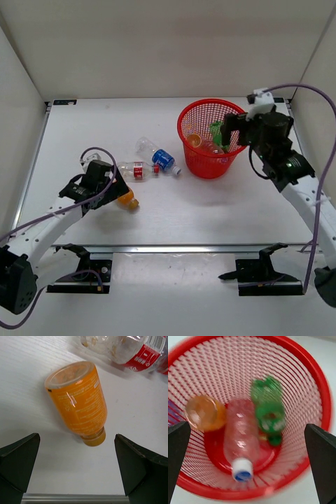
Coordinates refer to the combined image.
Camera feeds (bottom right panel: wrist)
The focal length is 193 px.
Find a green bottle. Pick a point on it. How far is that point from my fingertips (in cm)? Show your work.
Where the fingertips would meet: pixel (246, 428), depth ≈ 14.9 cm
Green bottle: pixel (268, 406), depth ≈ 36.6 cm
Forward = object depth - fingertip depth = 36.6 - 14.9 = 21.7 cm
Right of the fingertips ≈ 3.2 cm
Down from the fingertips ≈ -1.7 cm
Straight-line distance = √(forward² + right² + down²) = √(21.7² + 3.2² + (-1.7)²) = 22.0 cm
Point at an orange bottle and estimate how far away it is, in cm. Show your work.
Pixel: (206, 412)
Opposite edges: (184, 413), (226, 413)
Apparent span = 226 - 184 = 42 px
Physical span ≈ 7.5 cm
Depth = focal length × physical span / apparent span = 193 × 7.5 / 42 = 34.5 cm
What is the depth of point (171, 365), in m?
0.287
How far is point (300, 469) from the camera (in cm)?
22.9
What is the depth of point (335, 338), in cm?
57.7
